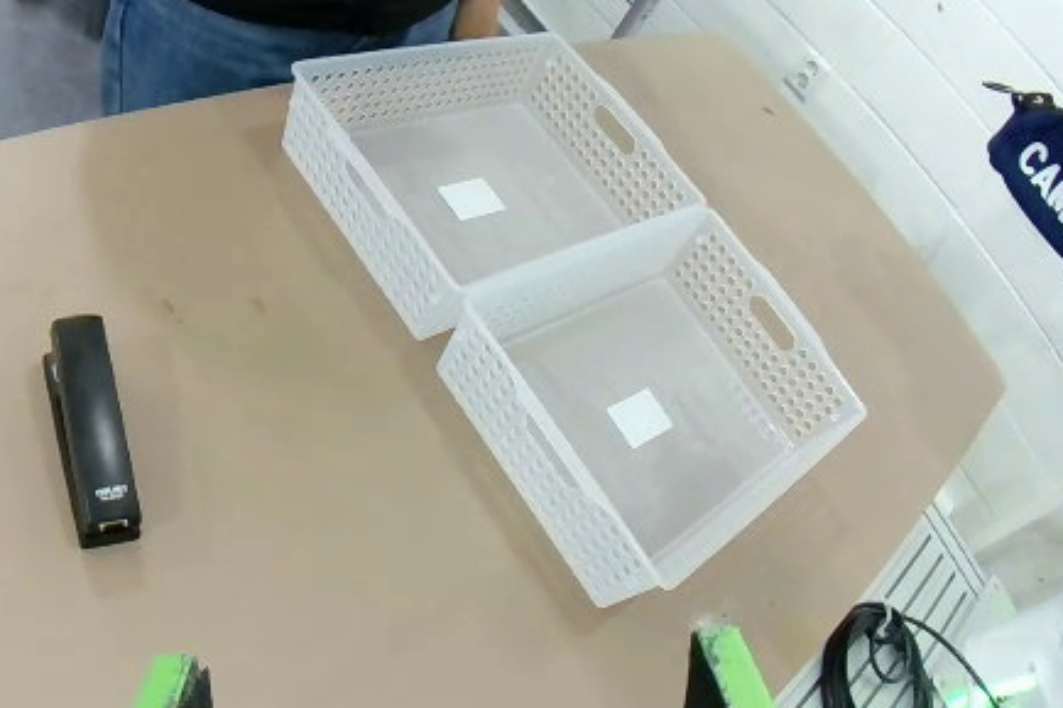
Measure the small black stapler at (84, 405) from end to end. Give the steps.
Real span ≈ 11.8 cm
Endpoints: (68, 320), (112, 543)
Apparent span = √((112 − 68)² + (543 − 320)²) = 227 px
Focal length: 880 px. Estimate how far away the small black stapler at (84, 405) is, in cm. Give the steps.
Distance from the camera = focal length × real span ÷ apparent span = 880 × 11.8 ÷ 227 = 45.7 cm
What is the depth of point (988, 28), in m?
1.572
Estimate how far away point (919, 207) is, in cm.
189.2
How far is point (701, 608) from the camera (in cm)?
57.5
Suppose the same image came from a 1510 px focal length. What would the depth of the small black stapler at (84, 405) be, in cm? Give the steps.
Distance from the camera = focal length × real span ÷ apparent span = 1510 × 11.8 ÷ 227 = 78.5 cm
